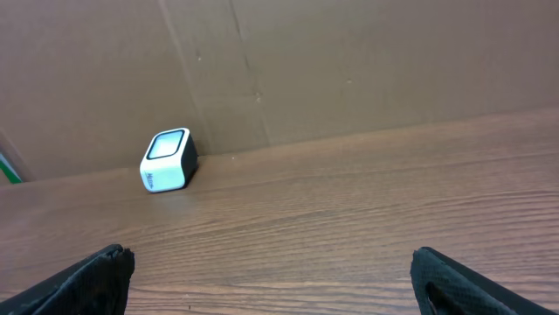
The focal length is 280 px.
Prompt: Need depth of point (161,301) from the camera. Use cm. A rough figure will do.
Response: ~32 cm

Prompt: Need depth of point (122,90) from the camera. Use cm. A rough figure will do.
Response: ~66 cm

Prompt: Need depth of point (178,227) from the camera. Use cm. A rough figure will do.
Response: ~45 cm

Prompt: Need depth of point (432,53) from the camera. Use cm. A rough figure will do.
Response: ~51 cm

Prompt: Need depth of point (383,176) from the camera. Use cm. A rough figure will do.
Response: ~45 cm

